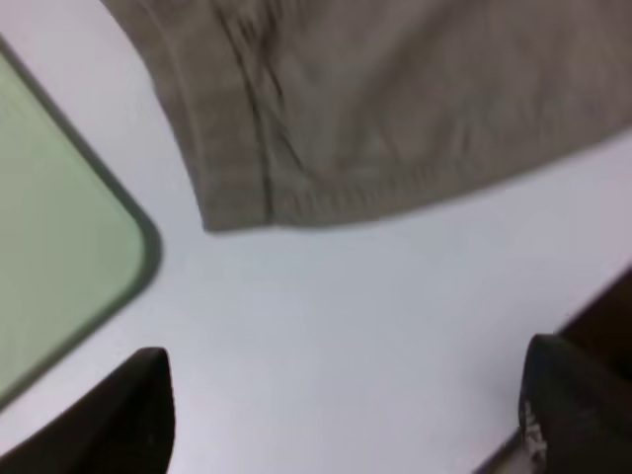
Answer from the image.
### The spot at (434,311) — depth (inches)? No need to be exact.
Around 13in.

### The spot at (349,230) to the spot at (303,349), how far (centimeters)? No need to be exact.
About 8cm, straight-line.

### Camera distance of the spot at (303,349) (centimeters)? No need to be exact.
That's 34cm.

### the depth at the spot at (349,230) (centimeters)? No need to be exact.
36cm from the camera.

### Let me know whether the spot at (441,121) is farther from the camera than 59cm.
No.

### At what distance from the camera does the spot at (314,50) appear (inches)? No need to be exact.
16in or so.

